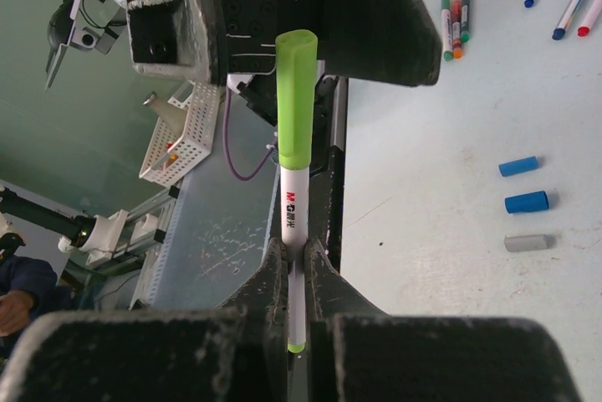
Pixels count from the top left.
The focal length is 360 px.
* **length of the green cap at (295,43):** 42 mm.
* **the green cap at (295,43) breadth:** 11 mm.
* **nearer the camera, the pen at (563,24) or the green cap at (295,43):** The green cap.
* **real distance the pen at (563,24) to the green cap at (295,43):** 399 mm.
